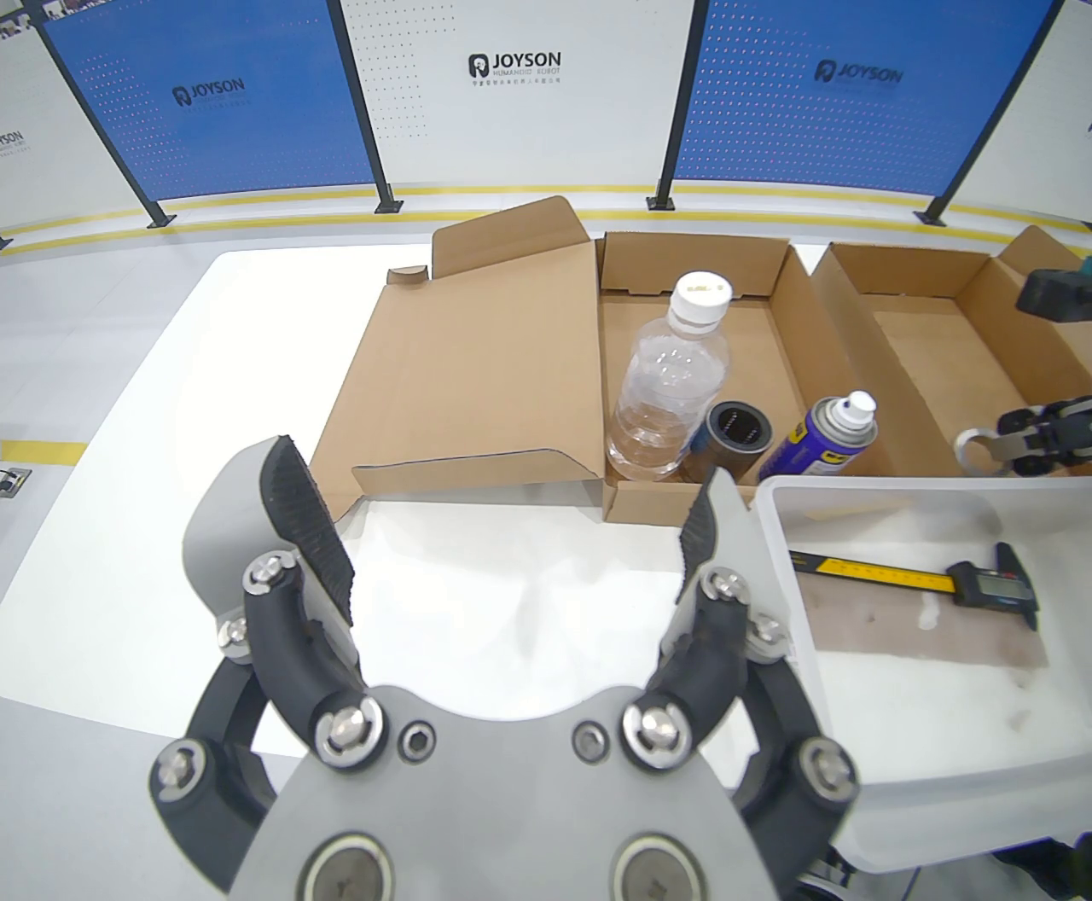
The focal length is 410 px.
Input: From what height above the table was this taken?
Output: 32.9 centimeters
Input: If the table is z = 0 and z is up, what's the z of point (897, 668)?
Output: 0.0 centimeters
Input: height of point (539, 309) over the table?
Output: 5.1 centimeters
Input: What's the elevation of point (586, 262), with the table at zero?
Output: 6.3 centimeters
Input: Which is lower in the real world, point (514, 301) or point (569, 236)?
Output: point (514, 301)
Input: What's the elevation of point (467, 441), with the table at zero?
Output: 3.8 centimeters
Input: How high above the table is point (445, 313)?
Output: 2.2 centimeters
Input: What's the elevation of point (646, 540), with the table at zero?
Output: 0.0 centimeters
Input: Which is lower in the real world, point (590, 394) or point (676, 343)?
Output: point (590, 394)
